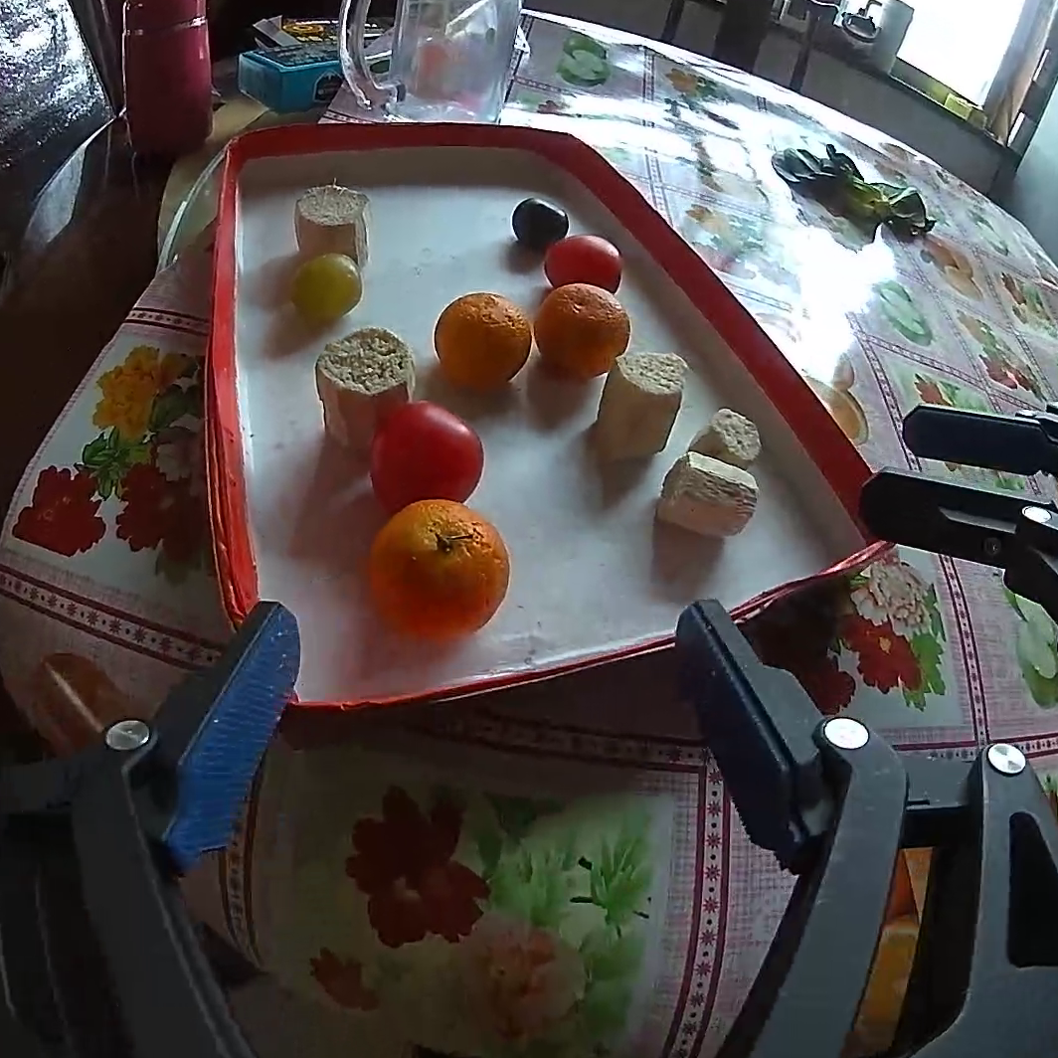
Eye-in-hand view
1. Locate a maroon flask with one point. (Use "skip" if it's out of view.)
164,69
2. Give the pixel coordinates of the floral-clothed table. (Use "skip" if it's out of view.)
964,270
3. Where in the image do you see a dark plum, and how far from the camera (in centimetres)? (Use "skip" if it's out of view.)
541,223, 28.0 cm
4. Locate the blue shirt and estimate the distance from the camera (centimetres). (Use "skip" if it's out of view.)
skip
